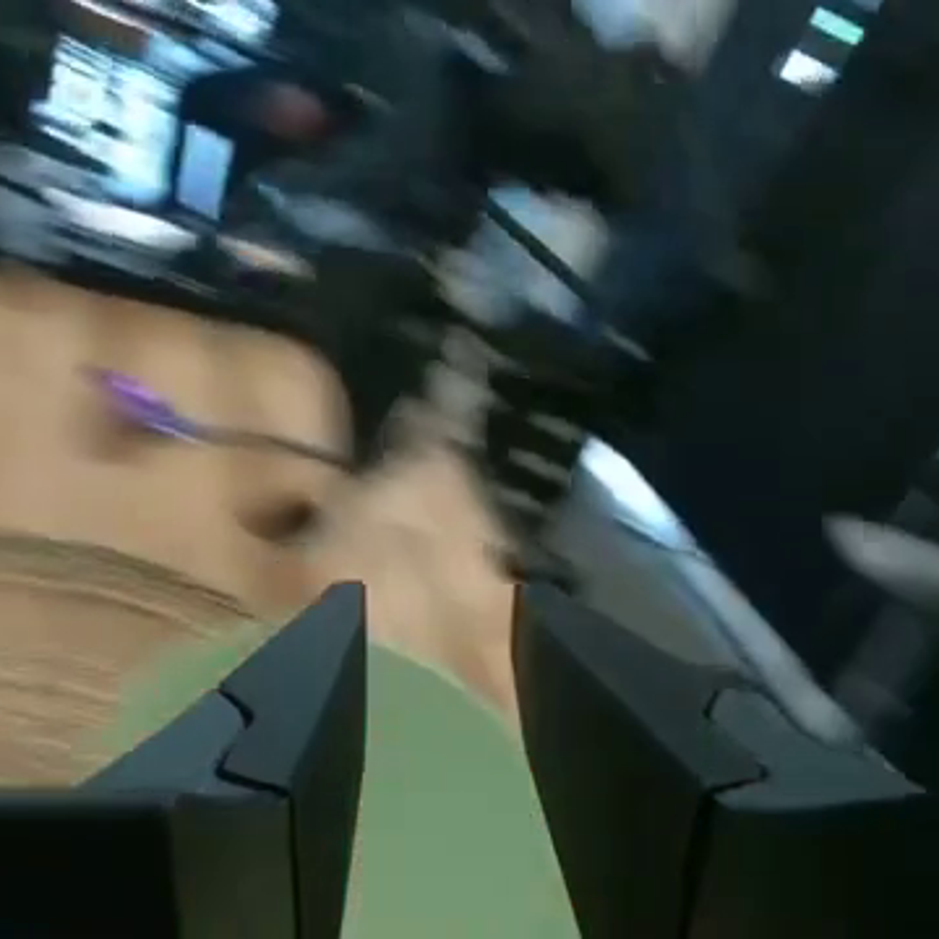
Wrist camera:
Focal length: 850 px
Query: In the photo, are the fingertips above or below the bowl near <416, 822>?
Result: Above
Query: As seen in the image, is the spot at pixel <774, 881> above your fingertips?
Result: No
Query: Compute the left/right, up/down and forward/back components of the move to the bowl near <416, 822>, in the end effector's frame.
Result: 0.6 cm to the right, 15.4 cm down, 13.4 cm forward
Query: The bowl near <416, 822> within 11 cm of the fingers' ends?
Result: No
